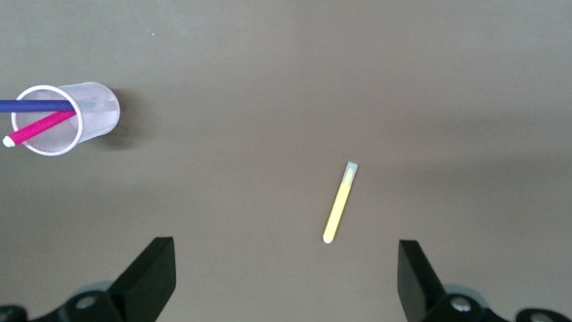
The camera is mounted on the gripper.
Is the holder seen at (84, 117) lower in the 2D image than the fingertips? no
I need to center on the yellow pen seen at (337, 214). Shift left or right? right
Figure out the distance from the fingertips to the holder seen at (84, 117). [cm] 42.9 cm
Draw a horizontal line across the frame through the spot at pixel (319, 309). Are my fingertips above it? yes
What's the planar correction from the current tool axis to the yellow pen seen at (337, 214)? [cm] right: 4.9 cm, down: 15.0 cm
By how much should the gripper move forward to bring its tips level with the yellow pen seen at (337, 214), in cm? 40.7 cm
